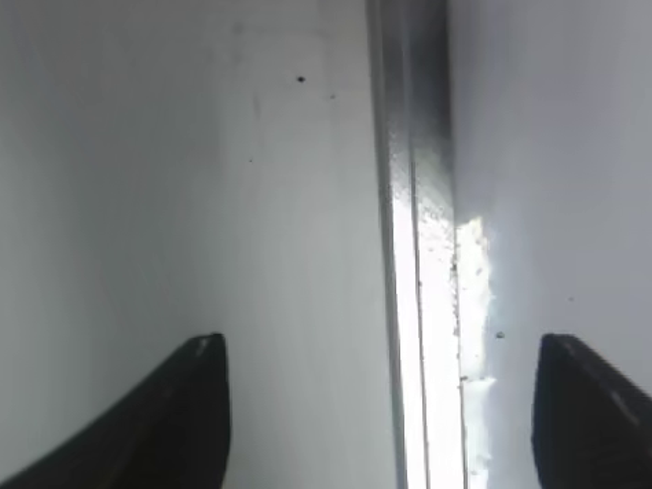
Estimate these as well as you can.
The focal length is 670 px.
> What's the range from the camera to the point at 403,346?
About 18.6 cm from the camera.
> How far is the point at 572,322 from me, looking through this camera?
The depth is 18.3 cm.
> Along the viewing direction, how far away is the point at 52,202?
The depth is 17.7 cm.
